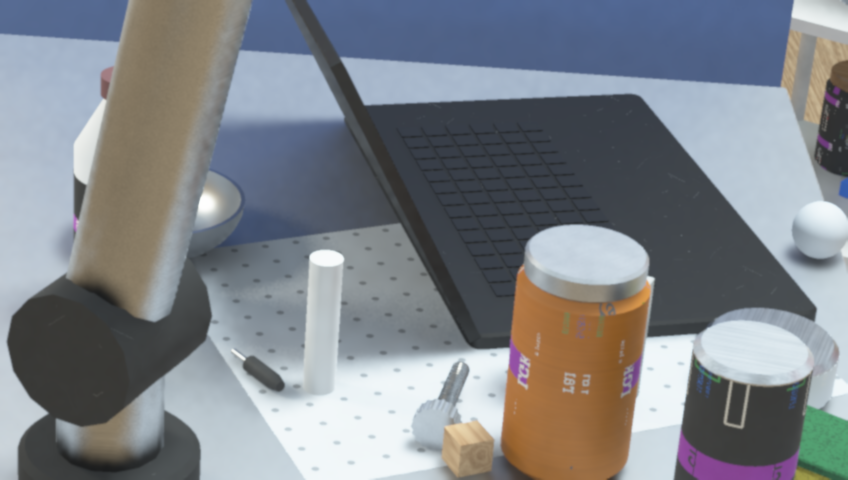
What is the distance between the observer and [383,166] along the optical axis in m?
1.38

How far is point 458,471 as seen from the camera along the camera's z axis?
1.33 metres

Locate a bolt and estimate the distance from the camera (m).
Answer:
(440, 409), 1.344 m

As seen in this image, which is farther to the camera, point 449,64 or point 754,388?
point 449,64

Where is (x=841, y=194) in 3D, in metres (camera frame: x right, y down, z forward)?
(0.474, -0.052, 2.607)

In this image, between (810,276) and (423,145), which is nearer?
(810,276)

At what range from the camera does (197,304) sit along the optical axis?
1.25 m

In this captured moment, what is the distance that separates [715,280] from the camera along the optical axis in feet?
5.08

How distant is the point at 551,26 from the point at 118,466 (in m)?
0.81

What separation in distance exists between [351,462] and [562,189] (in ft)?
1.26

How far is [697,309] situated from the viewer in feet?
4.96

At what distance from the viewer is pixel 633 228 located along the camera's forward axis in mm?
1609

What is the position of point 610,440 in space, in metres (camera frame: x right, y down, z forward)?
(0.107, 0.115, 1.320)

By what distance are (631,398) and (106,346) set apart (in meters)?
0.31

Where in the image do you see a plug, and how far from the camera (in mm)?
[260,371], 1405 mm

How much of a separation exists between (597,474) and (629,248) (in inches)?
5.25

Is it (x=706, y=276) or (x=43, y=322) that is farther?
(x=706, y=276)

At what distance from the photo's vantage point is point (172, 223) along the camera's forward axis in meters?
1.18

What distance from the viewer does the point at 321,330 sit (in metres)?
1.38
